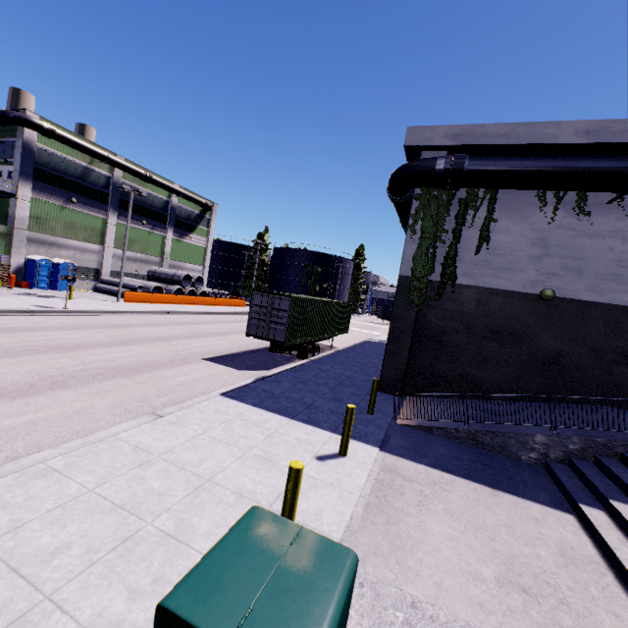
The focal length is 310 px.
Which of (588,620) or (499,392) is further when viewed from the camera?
(499,392)

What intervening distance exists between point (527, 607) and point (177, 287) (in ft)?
127

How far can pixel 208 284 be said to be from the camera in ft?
238

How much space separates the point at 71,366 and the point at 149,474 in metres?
7.76

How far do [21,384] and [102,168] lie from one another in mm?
33011

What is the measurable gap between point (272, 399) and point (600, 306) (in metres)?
11.7

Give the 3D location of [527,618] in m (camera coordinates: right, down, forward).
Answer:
(2.73, 3.90, 4.02)

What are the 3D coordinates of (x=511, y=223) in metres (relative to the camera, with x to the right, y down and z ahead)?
(7.48, -3.43, 11.88)

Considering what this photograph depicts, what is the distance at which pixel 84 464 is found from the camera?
18.1 feet

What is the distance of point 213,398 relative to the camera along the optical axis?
943 cm

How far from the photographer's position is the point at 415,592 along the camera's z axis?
4137 millimetres

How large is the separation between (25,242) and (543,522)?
38.8m

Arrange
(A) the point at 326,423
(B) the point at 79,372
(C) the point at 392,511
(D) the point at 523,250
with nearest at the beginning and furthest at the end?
(C) the point at 392,511 < (A) the point at 326,423 < (B) the point at 79,372 < (D) the point at 523,250

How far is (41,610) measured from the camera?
3178mm

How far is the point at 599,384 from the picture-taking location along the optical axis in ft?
35.9

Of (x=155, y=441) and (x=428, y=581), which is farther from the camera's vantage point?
(x=155, y=441)

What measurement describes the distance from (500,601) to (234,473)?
447 cm

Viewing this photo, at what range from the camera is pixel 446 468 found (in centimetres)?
762

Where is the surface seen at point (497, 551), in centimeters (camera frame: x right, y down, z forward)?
(298, 387, 511)

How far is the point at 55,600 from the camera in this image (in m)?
3.29

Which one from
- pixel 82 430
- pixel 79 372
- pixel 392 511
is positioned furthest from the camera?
pixel 79 372

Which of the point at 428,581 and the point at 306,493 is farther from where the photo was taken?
the point at 306,493

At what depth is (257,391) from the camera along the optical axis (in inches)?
424
